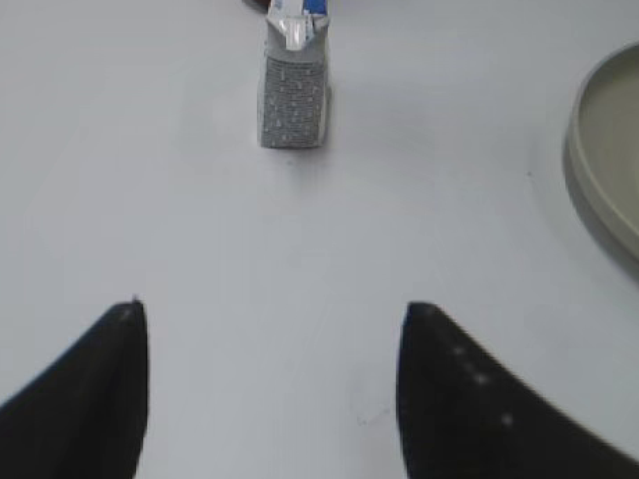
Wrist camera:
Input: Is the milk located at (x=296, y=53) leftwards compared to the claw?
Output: no
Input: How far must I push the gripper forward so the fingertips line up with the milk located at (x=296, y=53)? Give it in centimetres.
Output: about 25.8 centimeters
